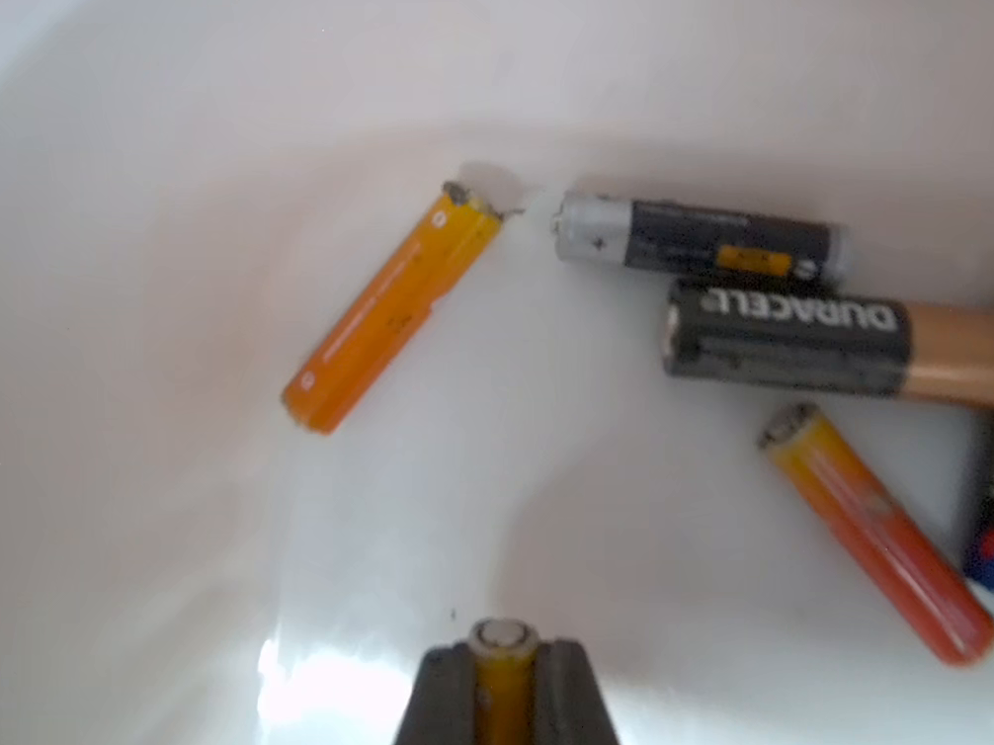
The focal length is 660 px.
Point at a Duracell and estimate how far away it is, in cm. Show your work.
Position in the image: (751, 337)
Endpoints: (843, 392), (852, 297)
Size in pixels = sqrt((852 - 843)^2 + (392 - 297)^2) = 95 px
Real size ≈ 1.3 cm
Distance = focal length * real size / size in pixels = 660 * 1.3 / 95 = 9.0 cm
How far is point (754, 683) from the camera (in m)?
0.11
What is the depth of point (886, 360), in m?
0.09
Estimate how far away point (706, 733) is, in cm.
11.2
